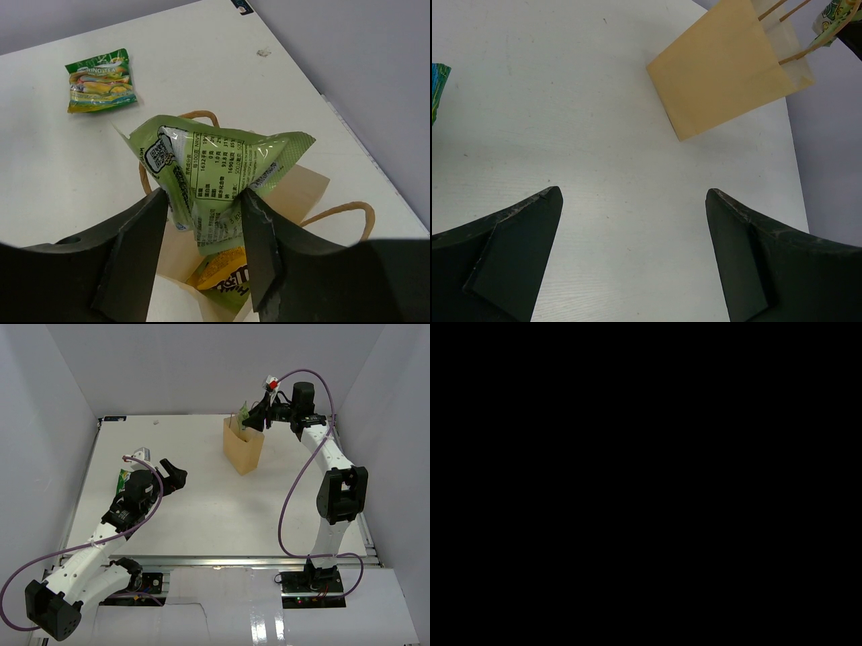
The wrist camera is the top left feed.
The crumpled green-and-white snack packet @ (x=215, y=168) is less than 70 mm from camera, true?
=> No
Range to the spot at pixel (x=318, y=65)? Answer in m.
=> 0.516 m
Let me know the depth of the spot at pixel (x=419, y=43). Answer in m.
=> 0.316 m
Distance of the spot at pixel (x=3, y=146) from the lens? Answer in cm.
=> 51.1 cm
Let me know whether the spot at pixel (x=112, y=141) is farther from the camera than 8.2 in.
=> Yes
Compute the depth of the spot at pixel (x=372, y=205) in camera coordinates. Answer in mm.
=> 408 mm
